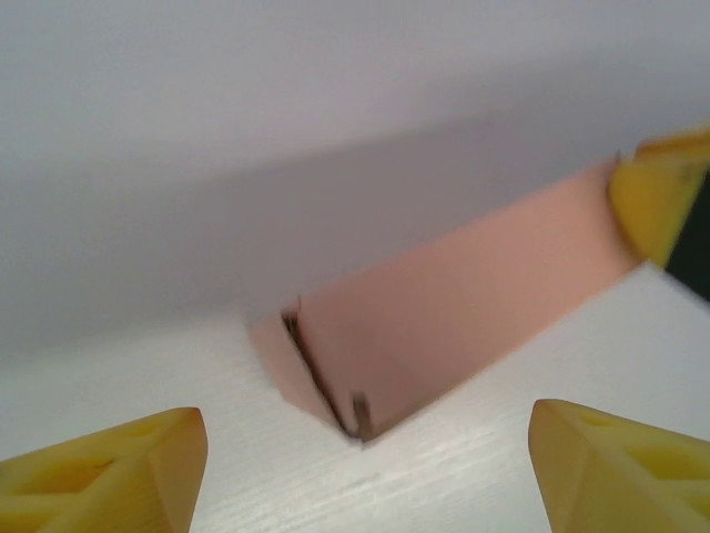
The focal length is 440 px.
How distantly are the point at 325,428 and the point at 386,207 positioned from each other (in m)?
0.125

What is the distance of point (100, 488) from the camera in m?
0.063

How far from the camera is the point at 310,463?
220 millimetres

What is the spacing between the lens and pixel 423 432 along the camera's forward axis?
0.780 feet

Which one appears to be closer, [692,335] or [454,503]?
[454,503]

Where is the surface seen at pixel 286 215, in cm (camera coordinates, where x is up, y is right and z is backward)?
(2.7, -3.5, -23.4)

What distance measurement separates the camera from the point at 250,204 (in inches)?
9.05

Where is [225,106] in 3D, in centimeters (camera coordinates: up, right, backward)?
(8.7, -6.8, -23.4)

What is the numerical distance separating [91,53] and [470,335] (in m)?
0.229

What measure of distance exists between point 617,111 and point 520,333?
251 mm

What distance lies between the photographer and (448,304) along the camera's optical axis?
13.5cm

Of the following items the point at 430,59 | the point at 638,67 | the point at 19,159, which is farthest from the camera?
the point at 638,67

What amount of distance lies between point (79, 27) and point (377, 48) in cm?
16.1

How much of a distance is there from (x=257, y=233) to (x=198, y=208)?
0.033 meters

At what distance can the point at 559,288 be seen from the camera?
0.148 m

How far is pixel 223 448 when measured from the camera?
21.0 centimetres

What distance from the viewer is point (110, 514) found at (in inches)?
2.44

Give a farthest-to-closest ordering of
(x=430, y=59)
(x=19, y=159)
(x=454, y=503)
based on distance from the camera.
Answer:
1. (x=430, y=59)
2. (x=454, y=503)
3. (x=19, y=159)

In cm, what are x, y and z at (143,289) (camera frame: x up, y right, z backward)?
(-1.1, -10.1, -21.1)

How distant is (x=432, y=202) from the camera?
258mm

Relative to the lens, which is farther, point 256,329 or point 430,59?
point 430,59

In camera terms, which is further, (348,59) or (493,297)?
(348,59)

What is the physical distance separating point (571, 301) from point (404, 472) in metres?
0.138
